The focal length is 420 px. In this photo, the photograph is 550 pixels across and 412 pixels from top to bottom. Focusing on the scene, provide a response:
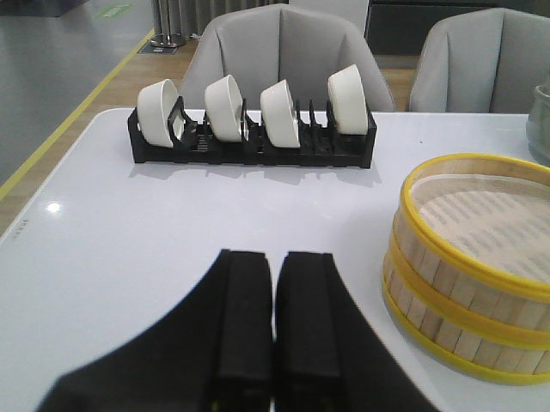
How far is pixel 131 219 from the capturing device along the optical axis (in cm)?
59.1

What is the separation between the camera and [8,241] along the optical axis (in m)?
0.548

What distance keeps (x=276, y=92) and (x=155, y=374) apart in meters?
0.641

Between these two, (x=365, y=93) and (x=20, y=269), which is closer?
(x=20, y=269)

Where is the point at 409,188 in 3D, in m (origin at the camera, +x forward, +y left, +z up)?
(0.428, -0.136, -0.001)

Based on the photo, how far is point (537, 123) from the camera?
740mm

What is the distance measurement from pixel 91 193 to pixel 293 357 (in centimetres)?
63.0

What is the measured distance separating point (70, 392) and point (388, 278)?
45.1 centimetres

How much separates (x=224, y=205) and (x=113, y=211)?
0.158m

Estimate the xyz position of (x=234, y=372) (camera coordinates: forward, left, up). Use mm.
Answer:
(73, 7, -32)

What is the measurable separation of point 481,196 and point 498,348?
0.599ft

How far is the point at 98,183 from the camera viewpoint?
662 mm

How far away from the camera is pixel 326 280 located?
10.1 cm

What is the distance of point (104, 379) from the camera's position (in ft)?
0.210

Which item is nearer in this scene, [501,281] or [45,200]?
[501,281]

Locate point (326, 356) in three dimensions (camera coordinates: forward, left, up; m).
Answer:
(0.077, -0.009, -0.031)

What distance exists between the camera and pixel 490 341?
1.246 ft

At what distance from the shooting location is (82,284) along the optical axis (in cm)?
49.2

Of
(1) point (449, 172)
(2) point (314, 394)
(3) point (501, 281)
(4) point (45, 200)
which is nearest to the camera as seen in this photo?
(2) point (314, 394)

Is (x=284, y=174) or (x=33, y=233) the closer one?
(x=33, y=233)

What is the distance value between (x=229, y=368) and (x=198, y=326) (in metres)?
0.010

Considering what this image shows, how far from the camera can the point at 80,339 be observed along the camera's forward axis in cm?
43.2

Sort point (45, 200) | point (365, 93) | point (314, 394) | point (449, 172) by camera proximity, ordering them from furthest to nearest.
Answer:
point (365, 93)
point (45, 200)
point (449, 172)
point (314, 394)
